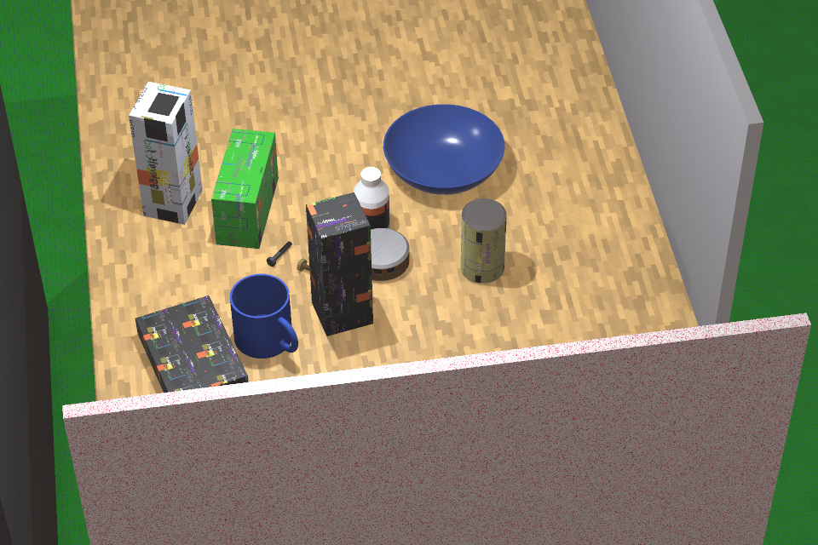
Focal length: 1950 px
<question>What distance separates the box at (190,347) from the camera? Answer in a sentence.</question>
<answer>The camera sees the box at (190,347) at a depth of 9.2 feet.</answer>
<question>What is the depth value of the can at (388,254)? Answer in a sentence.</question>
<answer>The can at (388,254) sits 9.6 feet from the camera.</answer>
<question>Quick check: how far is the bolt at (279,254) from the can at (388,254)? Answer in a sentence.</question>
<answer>As the crow flies, the bolt at (279,254) to the can at (388,254) is 0.6 feet.</answer>
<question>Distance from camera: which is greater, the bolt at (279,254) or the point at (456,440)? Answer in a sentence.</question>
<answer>Between the point at (456,440) and the bolt at (279,254), the one that lies farther from the camera is the bolt at (279,254).</answer>
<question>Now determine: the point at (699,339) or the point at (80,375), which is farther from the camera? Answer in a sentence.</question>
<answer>Of the point at (699,339) and the point at (80,375), the more remote from the camera is the point at (80,375).</answer>
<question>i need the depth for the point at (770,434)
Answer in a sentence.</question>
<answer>The range from the camera to the point at (770,434) is 8.3 feet.</answer>
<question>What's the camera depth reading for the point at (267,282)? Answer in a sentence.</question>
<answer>The point at (267,282) lies at roughly 9.3 feet from the camera.</answer>
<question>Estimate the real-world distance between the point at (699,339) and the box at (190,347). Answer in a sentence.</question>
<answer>The point at (699,339) and the box at (190,347) sit about 2.6 feet from each other.</answer>
